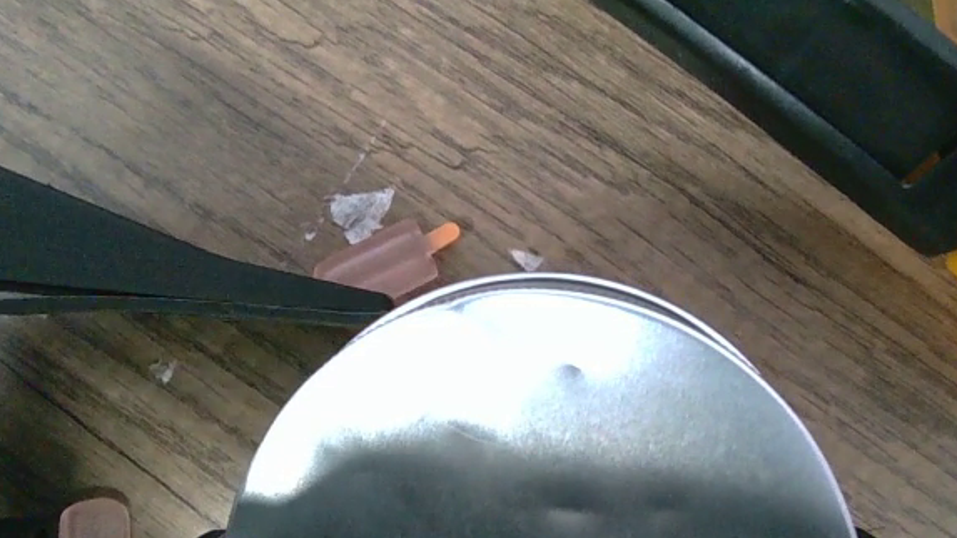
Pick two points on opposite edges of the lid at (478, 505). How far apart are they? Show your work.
Real size ~ 7.5 cm
Edge pixels: (237, 505), (844, 505)
Size in pixels = 844 - 237 = 607 px
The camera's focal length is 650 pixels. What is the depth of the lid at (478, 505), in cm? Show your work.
Depth = focal length * real size / size in pixels = 650 * 7.5 / 607 = 8.0 cm
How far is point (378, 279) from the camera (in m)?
0.14
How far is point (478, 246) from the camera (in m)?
0.15
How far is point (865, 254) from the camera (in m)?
0.15
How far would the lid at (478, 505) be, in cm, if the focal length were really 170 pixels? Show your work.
Depth = focal length * real size / size in pixels = 170 * 7.5 / 607 = 2.1 cm
